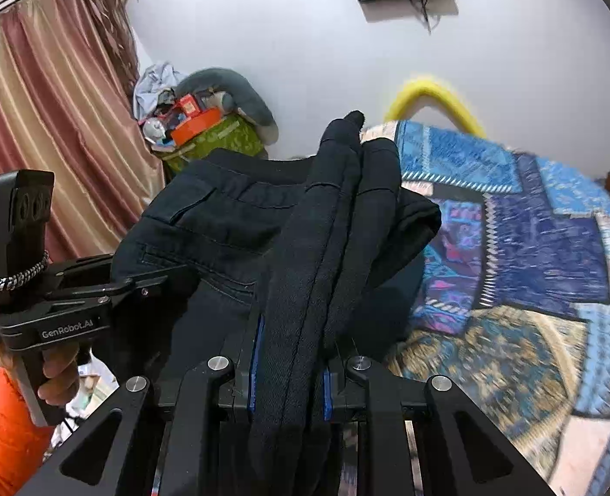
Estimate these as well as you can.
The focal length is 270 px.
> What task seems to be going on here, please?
Handling or folding clothing.
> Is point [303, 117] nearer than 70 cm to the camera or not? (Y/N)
N
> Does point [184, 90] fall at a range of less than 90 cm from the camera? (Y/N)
N
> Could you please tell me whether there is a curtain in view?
Yes, at the upper left.
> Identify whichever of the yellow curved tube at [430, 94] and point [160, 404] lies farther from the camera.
The yellow curved tube at [430, 94] is further.
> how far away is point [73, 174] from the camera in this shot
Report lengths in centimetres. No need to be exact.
I'd say 102 cm.
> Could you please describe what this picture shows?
A gripper holds up a bunched dark garment over a bed with a blue patchwork-patterned cover, with a striped curtain, a heap of mixed items and a hand on another gripper to the left.
